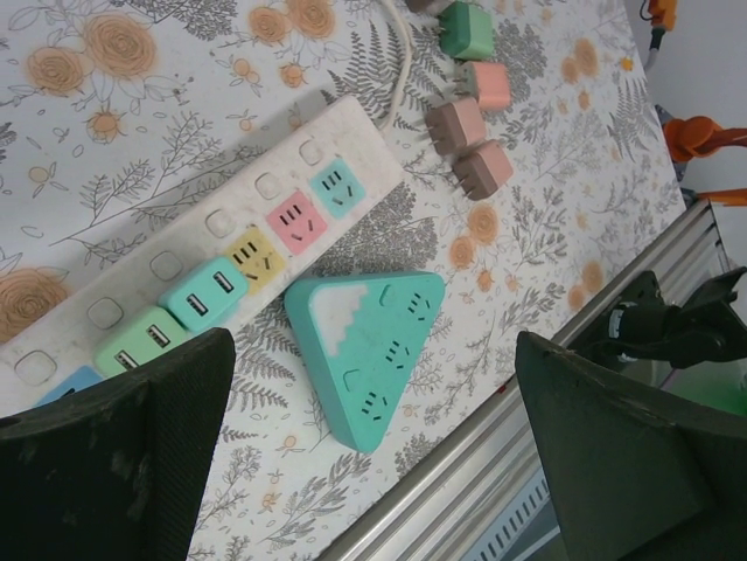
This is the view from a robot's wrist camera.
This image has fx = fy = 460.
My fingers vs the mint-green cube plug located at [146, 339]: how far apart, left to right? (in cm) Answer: 11.1 to the left
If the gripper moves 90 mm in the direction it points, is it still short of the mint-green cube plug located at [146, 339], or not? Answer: No
